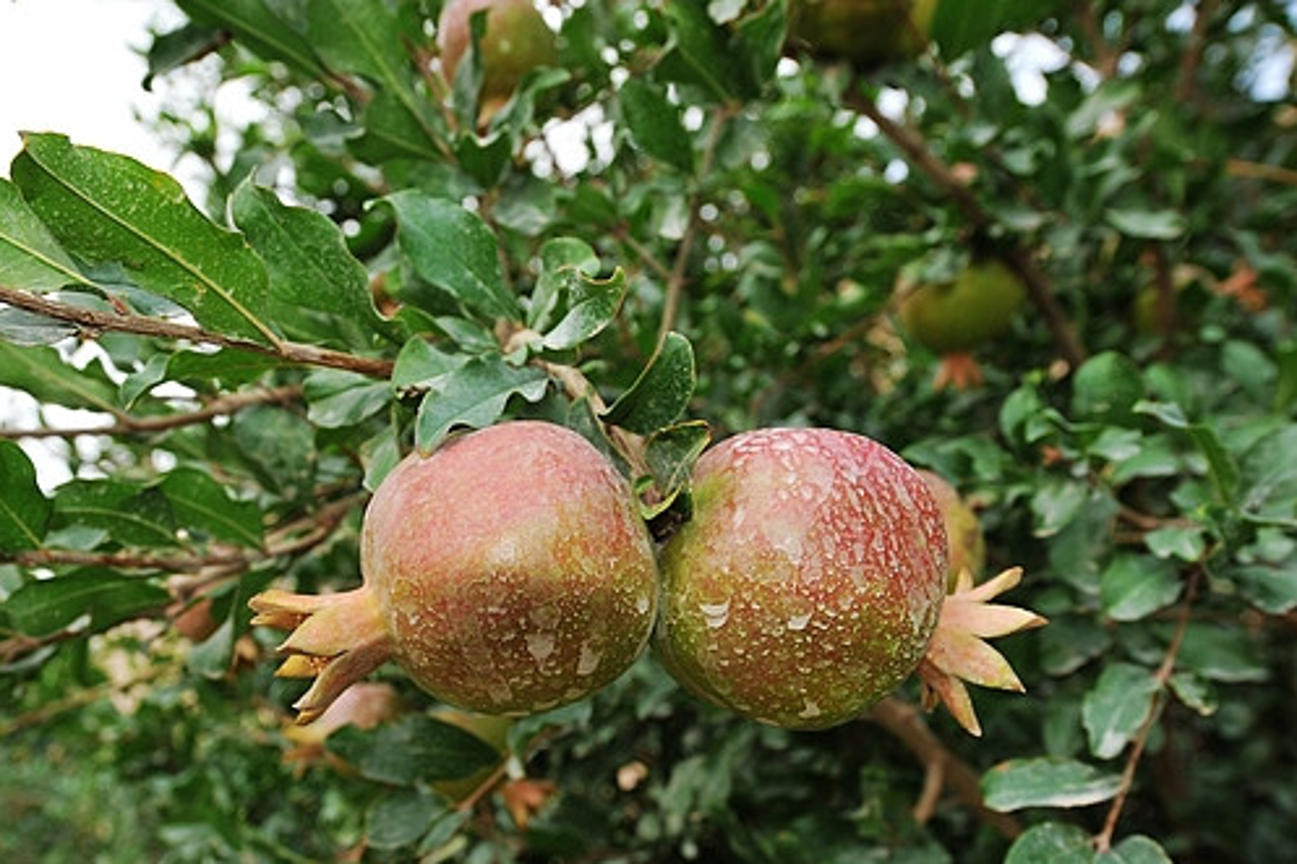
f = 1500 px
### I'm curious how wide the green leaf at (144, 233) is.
approx. 0.9 in

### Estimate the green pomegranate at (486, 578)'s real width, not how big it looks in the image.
approx. 3.2 in

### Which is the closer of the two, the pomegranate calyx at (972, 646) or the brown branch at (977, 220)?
the pomegranate calyx

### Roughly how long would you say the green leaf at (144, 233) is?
approx. 2.7 in

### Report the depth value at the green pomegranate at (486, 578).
approx. 12.2 in

